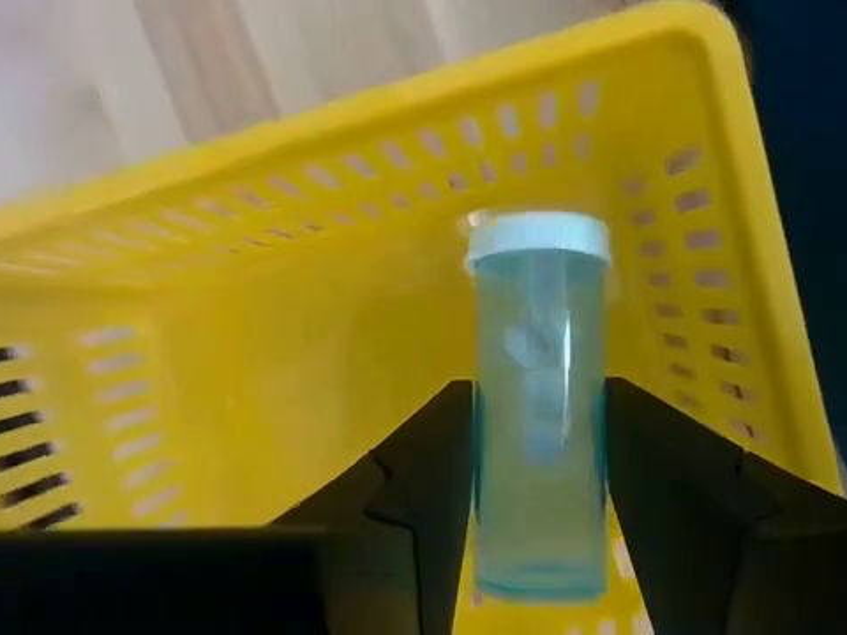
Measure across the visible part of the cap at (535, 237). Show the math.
Real size ≈ 2.5 cm
Opposite edges: (471, 239), (607, 236)
Apparent size = sqrt((607 - 471)^2 + (239 - 236)^2) = 136 px
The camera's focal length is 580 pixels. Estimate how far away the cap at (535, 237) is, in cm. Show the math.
Distance = focal length * real size / apparent size = 580 * 2.5 / 136 = 10.7 cm
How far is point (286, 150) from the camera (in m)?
0.107
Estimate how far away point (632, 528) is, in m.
0.090
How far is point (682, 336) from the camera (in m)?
0.133
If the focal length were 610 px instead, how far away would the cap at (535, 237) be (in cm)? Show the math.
Distance = focal length * real size / apparent size = 610 * 2.5 / 136 = 11.2 cm
